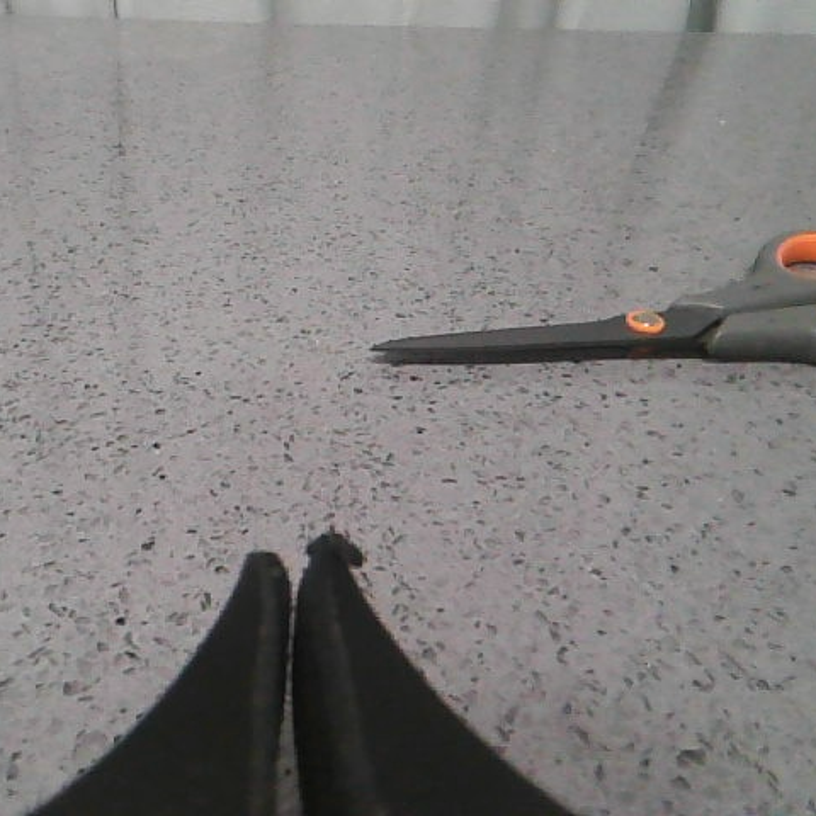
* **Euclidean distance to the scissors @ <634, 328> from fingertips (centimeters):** 16.7
